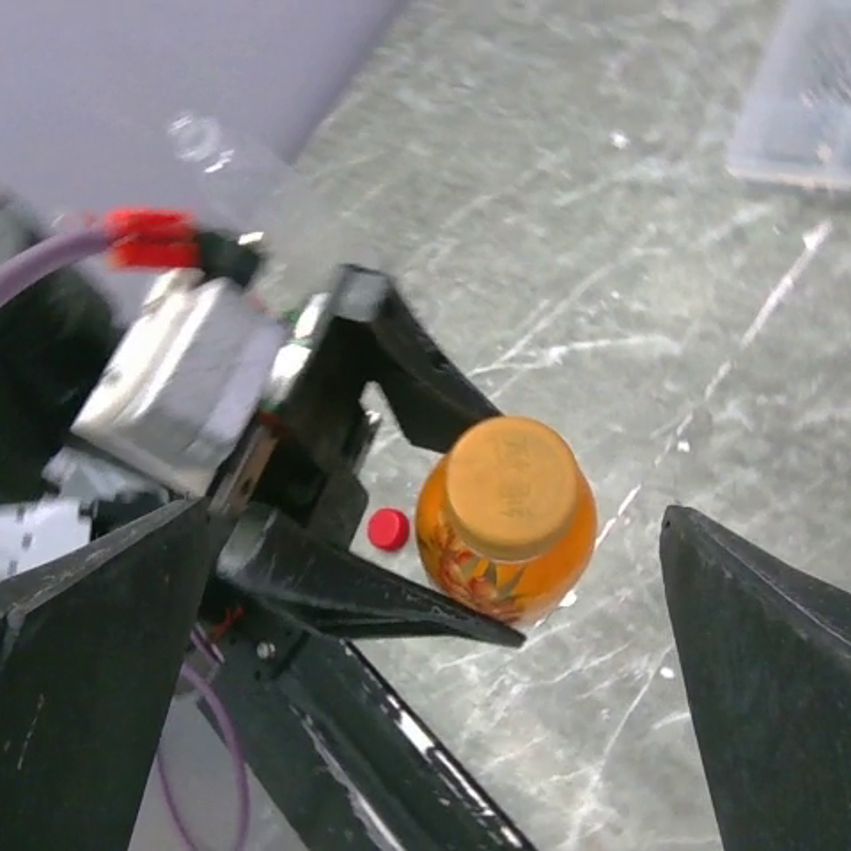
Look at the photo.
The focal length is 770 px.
- if the hand moves 6.1 cm straight ahead, does it still fall short of the orange bottle located at (506, 509)
Reply YES or NO.
- NO.
- Which direction, left or right, aligns the end effector with the orange bottle located at (506, 509)?
- Right, as far as I can tell.
- How far the fingers are from the red cap located at (387, 523)? No need to be exact.
- roughly 44 cm
